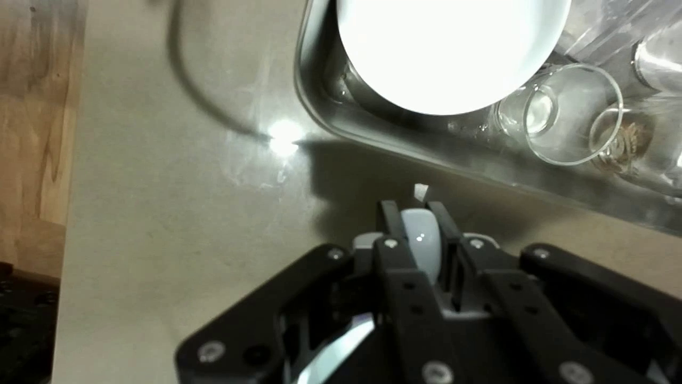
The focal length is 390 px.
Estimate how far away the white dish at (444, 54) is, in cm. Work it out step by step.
Actual size ≈ 14.0 cm
Edge pixels: (349, 57), (546, 57)
Apparent size = 546 - 349 = 197 px
Depth = focal length * actual size / apparent size = 390 * 14.0 / 197 = 27.7 cm
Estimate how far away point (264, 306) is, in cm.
9.6
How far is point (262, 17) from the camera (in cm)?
17.6
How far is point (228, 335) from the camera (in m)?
0.086
